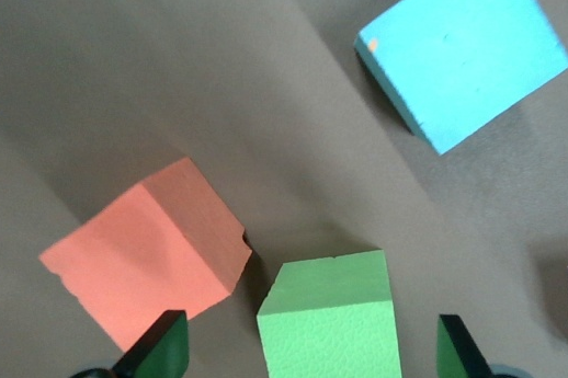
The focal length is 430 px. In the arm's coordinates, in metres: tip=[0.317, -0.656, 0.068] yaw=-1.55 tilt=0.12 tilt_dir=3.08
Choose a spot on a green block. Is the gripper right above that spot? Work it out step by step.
Green block: at (331, 351)
Spot straight below the gripper: (315, 316)
Error right in the image ≈ 0.007 m
Error up in the image ≈ -0.015 m
Image right, in the arm's axes = (cos(yaw), sin(yaw)) = (cos(-1.55), sin(-1.55)) = (0.021, -1.000)
Image up, in the arm's axes = (-sin(yaw), cos(yaw)) = (1.000, 0.021)
Move = error right × image right + error up × image up = 0.007 × (0.021, -1.000) + (-0.015) × (1.000, 0.021) = (-0.015, -0.007) m
New position = tip + move = (0.317, -0.656) + (-0.015, -0.007) = (0.302, -0.663) m
Distance to move = √((-0.015)² + (-0.007)²) = 0.017 m
Lined up (within 0.02 m)? 0.017 < 0.02, so yes
